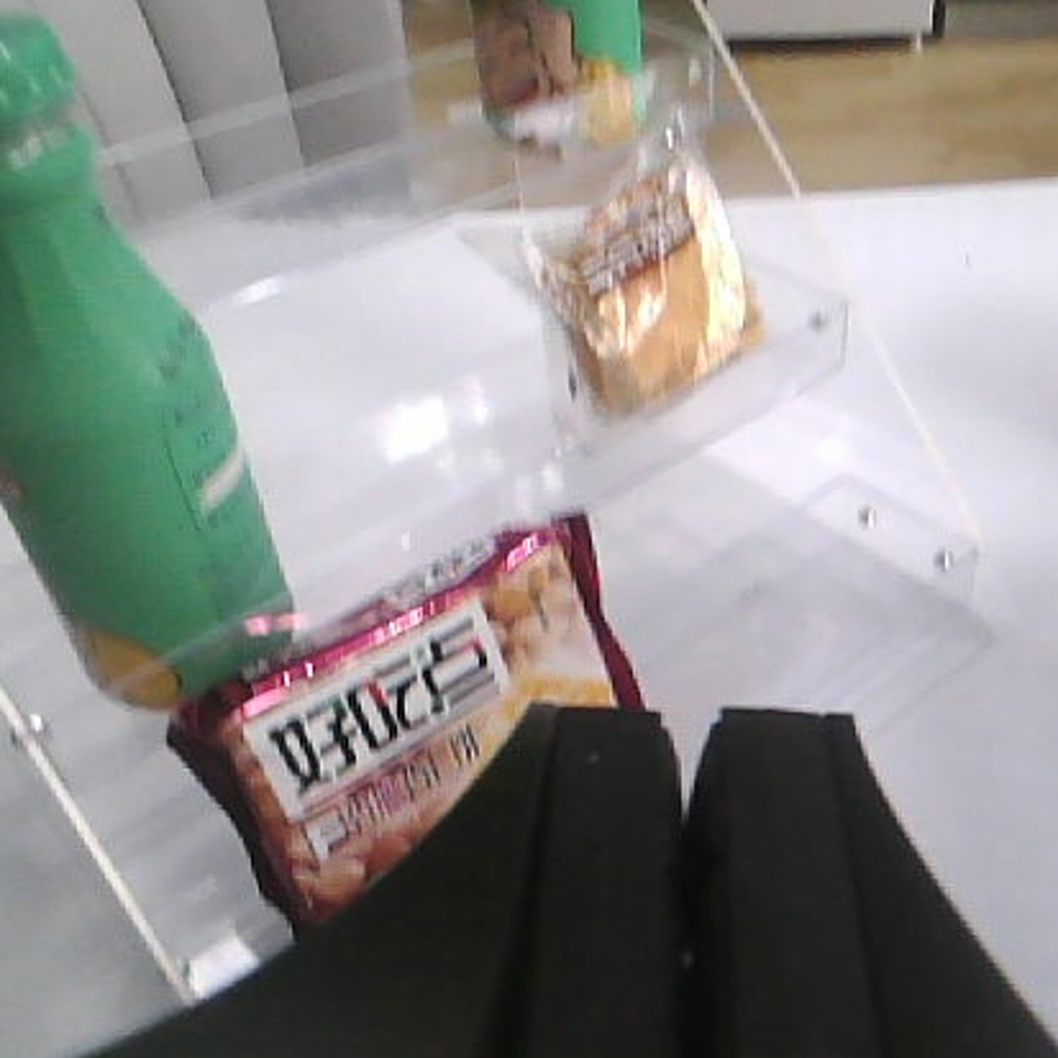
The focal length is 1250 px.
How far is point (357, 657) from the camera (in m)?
0.374
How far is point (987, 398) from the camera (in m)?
0.686
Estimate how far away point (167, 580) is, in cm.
36.3
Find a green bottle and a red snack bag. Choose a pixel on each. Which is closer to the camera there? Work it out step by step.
Green bottle: pixel (88, 385), depth ≈ 32.4 cm
Red snack bag: pixel (344, 744), depth ≈ 37.4 cm
Comparison: 32.4 < 37.4
Answer: green bottle
